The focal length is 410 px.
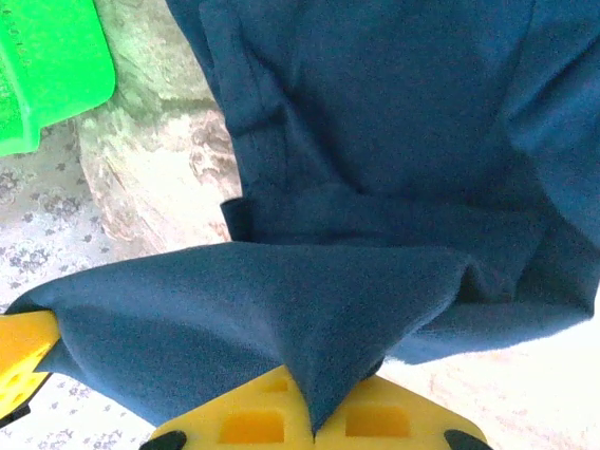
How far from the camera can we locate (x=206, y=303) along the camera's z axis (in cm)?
13.0

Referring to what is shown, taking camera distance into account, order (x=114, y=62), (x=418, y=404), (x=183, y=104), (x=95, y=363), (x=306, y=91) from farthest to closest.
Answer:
1. (x=114, y=62)
2. (x=183, y=104)
3. (x=306, y=91)
4. (x=95, y=363)
5. (x=418, y=404)

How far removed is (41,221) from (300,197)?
19.80 inches

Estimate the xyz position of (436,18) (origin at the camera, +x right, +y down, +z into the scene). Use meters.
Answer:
(0.059, -0.089, 0.176)

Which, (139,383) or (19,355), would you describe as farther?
(19,355)

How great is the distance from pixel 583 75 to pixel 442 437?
0.146 m

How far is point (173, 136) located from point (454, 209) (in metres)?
0.270

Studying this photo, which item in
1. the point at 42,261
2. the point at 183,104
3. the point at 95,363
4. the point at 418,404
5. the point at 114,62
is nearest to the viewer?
the point at 418,404

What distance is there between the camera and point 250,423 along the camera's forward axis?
0.072m

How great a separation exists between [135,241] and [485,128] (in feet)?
1.553

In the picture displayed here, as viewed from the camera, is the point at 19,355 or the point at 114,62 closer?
the point at 19,355

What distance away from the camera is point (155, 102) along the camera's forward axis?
1.238ft

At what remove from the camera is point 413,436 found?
61mm

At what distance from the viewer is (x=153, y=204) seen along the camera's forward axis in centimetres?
45.9

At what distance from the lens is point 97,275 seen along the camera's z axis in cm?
18.4

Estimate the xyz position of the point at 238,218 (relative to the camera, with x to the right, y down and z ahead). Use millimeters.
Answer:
(-46, -5, 306)

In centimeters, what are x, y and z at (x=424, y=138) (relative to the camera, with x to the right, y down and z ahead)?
(6.0, -4.1, 19.7)

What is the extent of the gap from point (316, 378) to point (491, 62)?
0.490ft

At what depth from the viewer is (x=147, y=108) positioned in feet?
1.288

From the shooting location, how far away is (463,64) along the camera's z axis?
175mm

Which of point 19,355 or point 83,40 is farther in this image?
point 83,40

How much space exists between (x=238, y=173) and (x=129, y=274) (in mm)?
174

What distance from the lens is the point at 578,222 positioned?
16.3 centimetres
